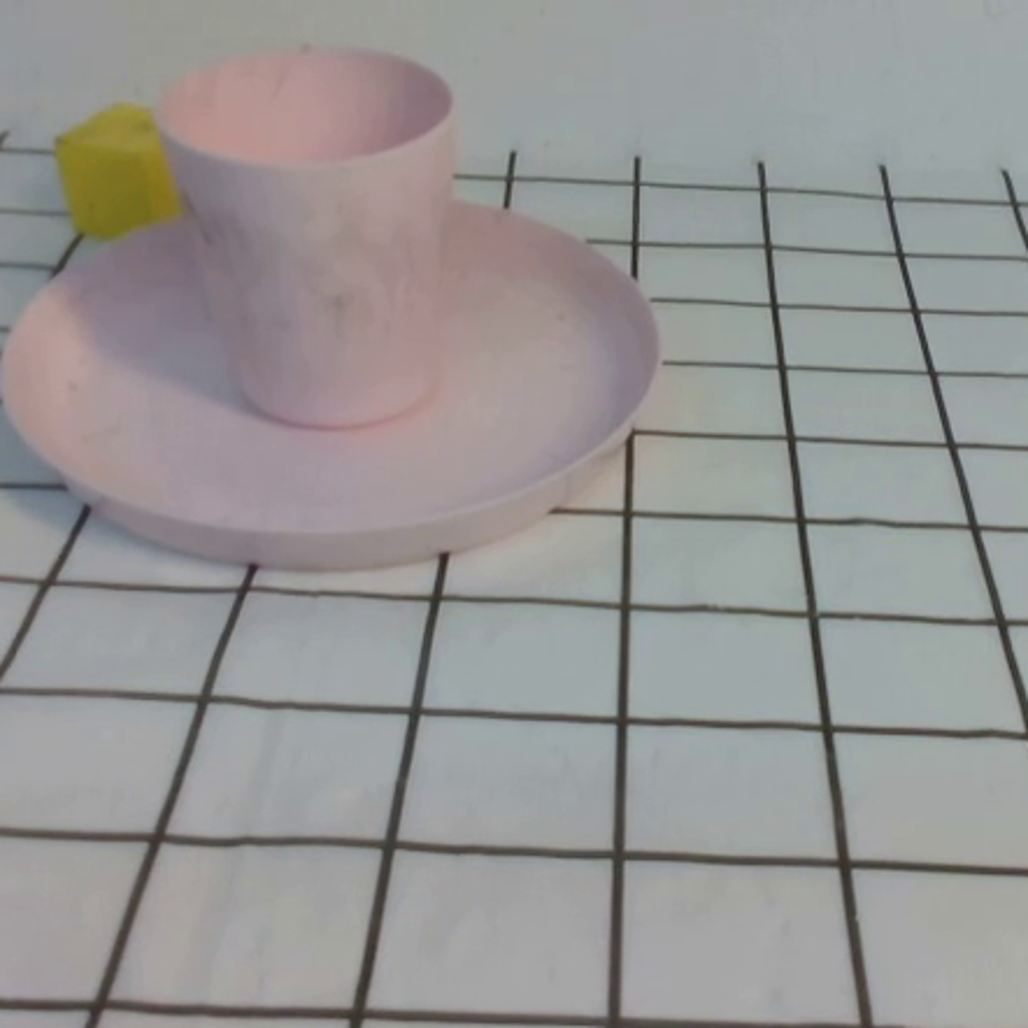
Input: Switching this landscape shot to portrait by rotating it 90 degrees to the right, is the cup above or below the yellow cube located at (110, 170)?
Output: below
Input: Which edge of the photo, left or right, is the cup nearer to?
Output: left
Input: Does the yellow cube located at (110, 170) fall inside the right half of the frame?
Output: no
